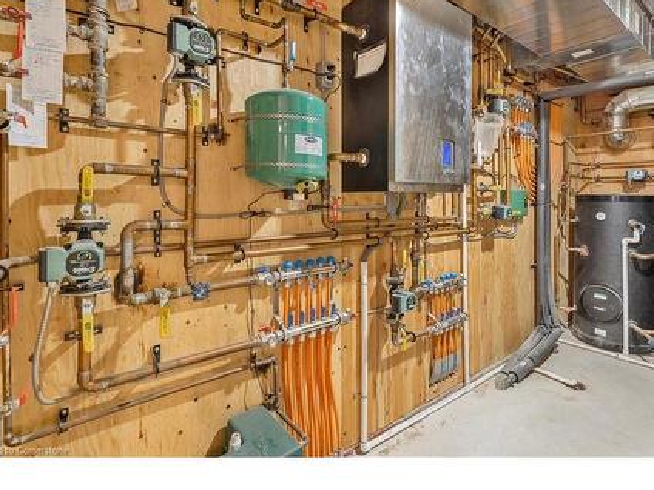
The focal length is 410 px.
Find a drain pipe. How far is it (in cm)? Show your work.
Location: (542, 271)
Edge pixels: (526, 376), (548, 102)
Size in pixels = √((548 - 526)² + (376 - 102)²) = 275 px
Actual size ≈ 180.3 cm
Depth = focal length · actual size / size in pixels = 410 · 180.3 / 275 = 268.8 cm
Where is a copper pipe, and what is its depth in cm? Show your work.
Location: (3, 287)
Edge pixels: (3, 133), (6, 429)
Size in pixels = √((6 - 3)² + (429 - 133)²) = 296 px
Actual size ≈ 80.8 cm
Depth = focal length · actual size / size in pixels = 410 · 80.8 / 296 = 111.9 cm
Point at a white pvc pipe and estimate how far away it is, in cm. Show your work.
Location: (465, 290)
Edge pixels: (465, 185), (466, 382)
Size in pixels = √((466 - 465)² + (382 - 185)²) = 197 px
Actual size ≈ 109.3 cm
Depth = focal length · actual size / size in pixels = 410 · 109.3 / 197 = 227.5 cm
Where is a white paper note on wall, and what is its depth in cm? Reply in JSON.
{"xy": [45, 20], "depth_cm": 115.9}
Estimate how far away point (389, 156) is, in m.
1.518
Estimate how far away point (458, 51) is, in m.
1.738
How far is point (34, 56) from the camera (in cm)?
114.6
